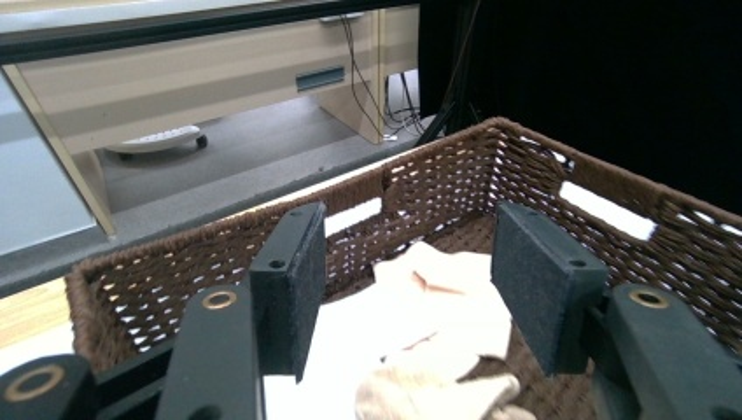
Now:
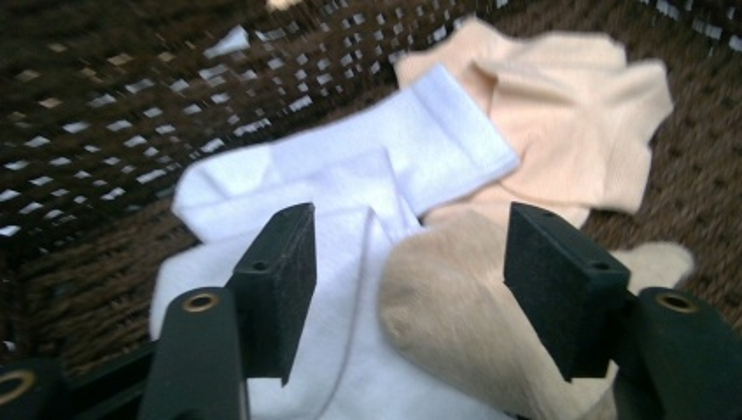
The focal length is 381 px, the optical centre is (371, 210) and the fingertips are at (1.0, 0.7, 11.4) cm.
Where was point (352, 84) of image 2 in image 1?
[348, 277]
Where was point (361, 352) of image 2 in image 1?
out of view
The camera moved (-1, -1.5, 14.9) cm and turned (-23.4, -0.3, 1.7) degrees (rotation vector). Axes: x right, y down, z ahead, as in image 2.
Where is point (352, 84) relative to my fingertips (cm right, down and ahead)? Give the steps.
In image 1: (348, 277)
Lens distortion: small
Without the rotation = (348, 277) rotated by (23.4, 0.3, -1.7) degrees = (349, 120)
Shift in y = 120 − 84 = 36 px
Pixels from centre = 120 − 210 = -90 px
Depth = (focal length × move down − pixels from centre × move ahead) ÷ shift = (381 × (-1.5) − (-90) × 14.9) ÷ 36 = (-571.5 − (-1341)) ÷ 36 = 769.5 ÷ 36 = 21.4 cm
Right of the camera = (x − centre x) × depth ÷ focal length = (352 − 371) × 21.4 ÷ 381 = -1.1 cm
Down from the camera = (y − centre y) × depth ÷ focal length = (84 − 210) × 21.4 ÷ 381 = -7.1 cm
From the fingertips = (right, down, depth) − fingertips = (-1.1, -7.1, 21.4) − (1.0, 0.7, 11.4) = (-2.1, -7.8, 10.0) cm
If I closed now, would that point be between the fingertips? no
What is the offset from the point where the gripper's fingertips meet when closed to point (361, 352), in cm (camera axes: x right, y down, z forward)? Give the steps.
In image 1: out of view, so can't triangulate
Estimated depth ≈ 13.3 cm
Right of the camera = (x − centre x) × depth ÷ focal length = (361 − 371) × 13.3 ÷ 381 = -0.3 cm
Down from the camera = (y − centre y) × depth ÷ focal length = (352 − 210) × 13.3 ÷ 381 = 5.0 cm
From the fingertips = (right, down, depth) − fingertips = (-0.3, 5.0, 13.3) − (1.0, 0.7, 11.4) = (-1.3, 4.3, 1.9) cm
If I closed now, would that point be between the fingertips? no
